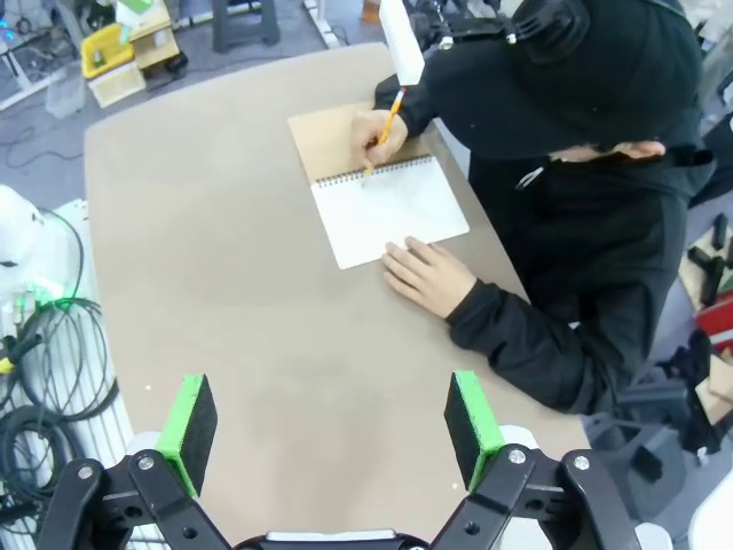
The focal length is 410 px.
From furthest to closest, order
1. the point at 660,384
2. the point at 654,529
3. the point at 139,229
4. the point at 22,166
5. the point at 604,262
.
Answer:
the point at 22,166, the point at 660,384, the point at 139,229, the point at 604,262, the point at 654,529

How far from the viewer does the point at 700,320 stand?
159.0 cm

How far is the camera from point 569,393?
51.4cm

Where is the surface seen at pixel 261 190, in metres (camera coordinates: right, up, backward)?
(-0.157, 0.140, -0.598)

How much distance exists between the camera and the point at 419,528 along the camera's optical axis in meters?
0.477

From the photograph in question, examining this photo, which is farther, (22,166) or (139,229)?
(22,166)

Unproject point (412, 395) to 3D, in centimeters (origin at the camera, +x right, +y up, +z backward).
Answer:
(6.0, -14.6, -53.2)

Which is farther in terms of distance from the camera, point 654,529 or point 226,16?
point 226,16

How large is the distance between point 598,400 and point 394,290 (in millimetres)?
332

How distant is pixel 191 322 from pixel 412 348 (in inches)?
11.82

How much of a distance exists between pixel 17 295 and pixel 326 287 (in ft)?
1.879

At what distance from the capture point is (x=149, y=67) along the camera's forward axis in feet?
5.458

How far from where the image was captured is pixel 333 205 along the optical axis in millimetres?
601

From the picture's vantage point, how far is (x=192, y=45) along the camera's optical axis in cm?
180.7

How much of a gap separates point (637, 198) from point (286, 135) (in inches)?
20.50

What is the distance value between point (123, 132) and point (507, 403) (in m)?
0.757

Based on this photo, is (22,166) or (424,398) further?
(22,166)

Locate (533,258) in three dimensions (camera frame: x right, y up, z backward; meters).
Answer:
(0.266, 0.042, -0.633)

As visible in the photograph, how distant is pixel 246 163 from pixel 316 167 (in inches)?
4.33

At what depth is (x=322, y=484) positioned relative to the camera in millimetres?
484

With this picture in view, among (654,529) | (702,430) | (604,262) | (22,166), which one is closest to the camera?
(654,529)

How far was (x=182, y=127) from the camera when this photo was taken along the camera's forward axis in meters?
0.619

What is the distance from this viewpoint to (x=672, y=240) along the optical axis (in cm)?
40.7
